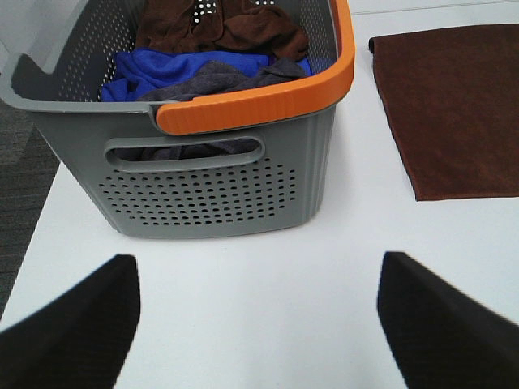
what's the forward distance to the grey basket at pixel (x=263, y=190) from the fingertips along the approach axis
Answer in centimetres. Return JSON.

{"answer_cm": 22.8}

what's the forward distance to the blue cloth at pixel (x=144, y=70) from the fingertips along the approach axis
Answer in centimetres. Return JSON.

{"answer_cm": 37.9}

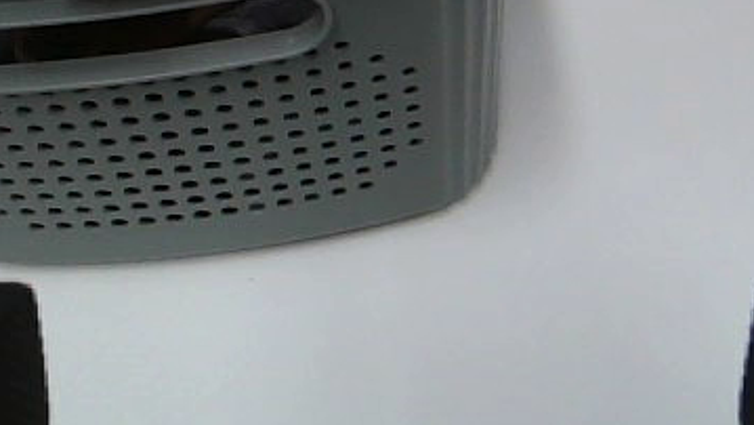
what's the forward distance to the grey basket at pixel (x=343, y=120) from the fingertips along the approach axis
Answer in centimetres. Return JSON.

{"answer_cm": 22.9}

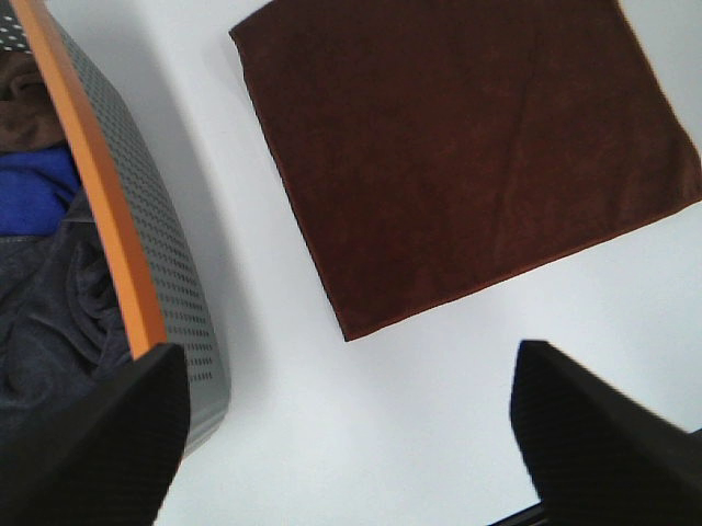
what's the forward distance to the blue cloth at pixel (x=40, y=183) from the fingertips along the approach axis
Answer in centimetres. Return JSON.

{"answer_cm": 30.6}

